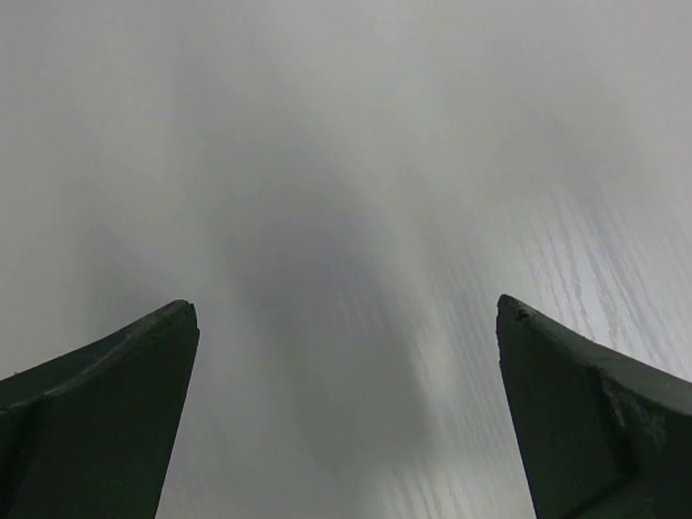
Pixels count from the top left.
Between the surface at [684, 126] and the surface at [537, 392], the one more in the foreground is the surface at [537, 392].
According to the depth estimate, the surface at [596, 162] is 19.1 centimeters from the camera.
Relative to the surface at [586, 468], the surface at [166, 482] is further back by 8.5 centimeters.
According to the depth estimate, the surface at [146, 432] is 11.3 centimeters from the camera.
